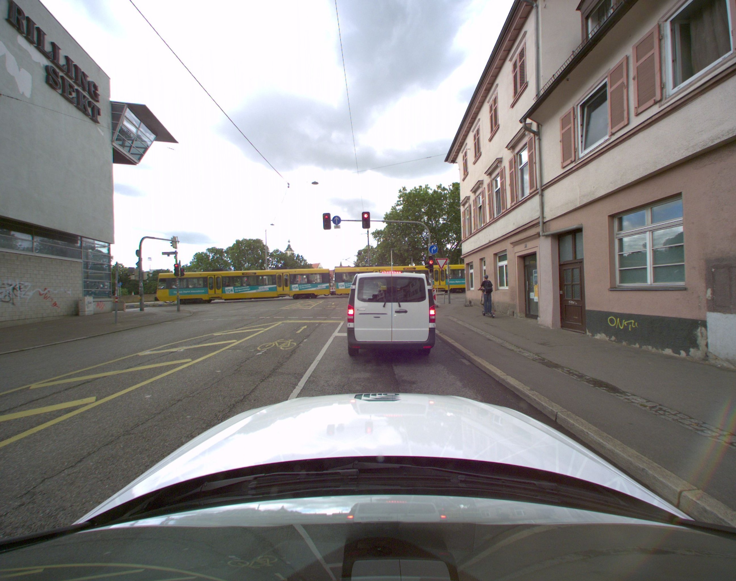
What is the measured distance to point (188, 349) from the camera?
23.0 ft

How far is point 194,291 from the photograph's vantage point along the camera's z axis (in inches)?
1167

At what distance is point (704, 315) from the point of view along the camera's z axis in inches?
192

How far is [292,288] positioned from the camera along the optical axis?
3135cm

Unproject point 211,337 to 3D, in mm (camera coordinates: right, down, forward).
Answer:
(-5053, 1499, 8622)

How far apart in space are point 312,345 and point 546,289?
7870 millimetres

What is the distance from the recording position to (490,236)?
14.3 metres

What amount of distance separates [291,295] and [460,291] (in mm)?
20206

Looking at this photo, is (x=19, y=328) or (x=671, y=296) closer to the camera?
(x=671, y=296)

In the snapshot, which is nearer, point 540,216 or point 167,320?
point 540,216

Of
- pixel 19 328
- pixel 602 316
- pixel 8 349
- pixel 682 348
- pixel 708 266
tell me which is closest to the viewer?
pixel 708 266

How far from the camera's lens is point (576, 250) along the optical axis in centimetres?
829

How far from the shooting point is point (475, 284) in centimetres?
1712

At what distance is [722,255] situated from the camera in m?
4.64

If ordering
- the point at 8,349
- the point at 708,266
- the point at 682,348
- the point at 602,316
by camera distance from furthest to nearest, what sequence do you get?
the point at 8,349 > the point at 602,316 > the point at 682,348 > the point at 708,266

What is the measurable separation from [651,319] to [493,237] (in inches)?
344

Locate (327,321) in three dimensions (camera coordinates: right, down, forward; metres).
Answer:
(-1.99, 1.39, 11.94)

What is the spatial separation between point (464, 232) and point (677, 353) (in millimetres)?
14232

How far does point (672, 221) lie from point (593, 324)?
293 centimetres

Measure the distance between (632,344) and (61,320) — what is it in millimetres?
23794

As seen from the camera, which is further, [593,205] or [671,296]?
[593,205]

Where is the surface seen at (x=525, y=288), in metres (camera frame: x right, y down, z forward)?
(6.24, -0.02, 11.26)

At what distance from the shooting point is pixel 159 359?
6.08 meters
